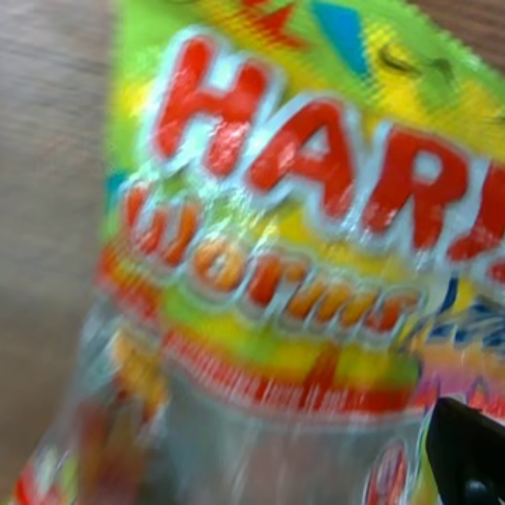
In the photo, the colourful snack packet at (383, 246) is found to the right of the gripper.
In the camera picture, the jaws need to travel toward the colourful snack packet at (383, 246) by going up.
